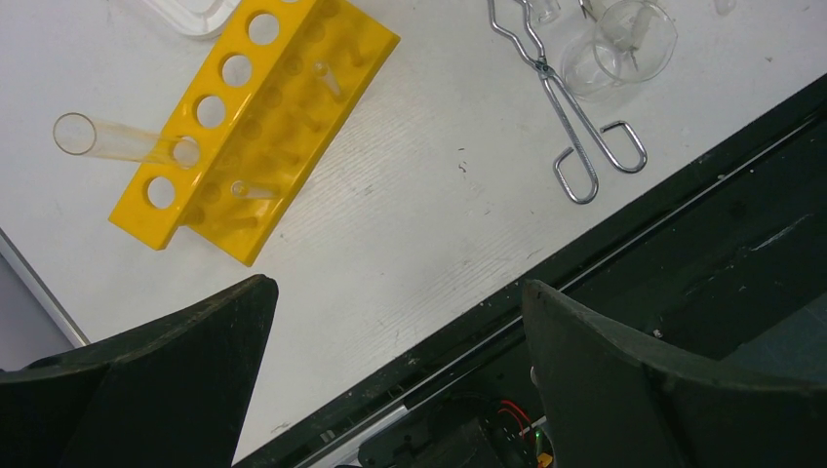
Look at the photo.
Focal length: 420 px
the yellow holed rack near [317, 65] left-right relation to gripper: left
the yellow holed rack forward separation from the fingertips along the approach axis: 0.179 m
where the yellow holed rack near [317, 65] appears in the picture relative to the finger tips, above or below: above
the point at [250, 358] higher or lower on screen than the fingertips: lower
